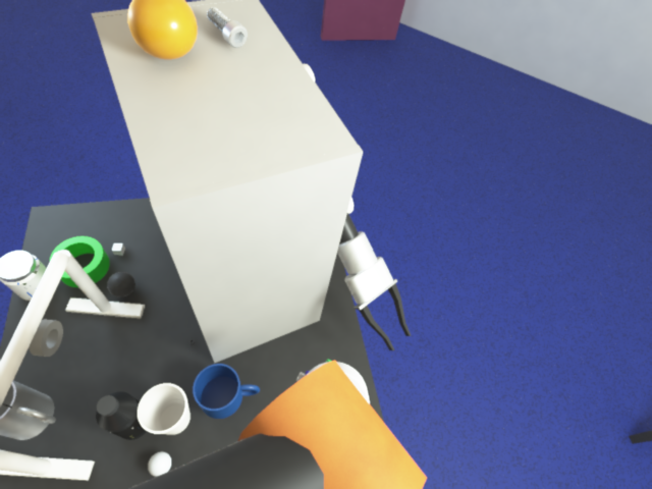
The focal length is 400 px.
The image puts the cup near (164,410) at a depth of eight hundred seven millimetres.
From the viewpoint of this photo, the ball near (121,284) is eight hundred ninety millimetres away.
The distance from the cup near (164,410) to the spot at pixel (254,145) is six hundred two millimetres.
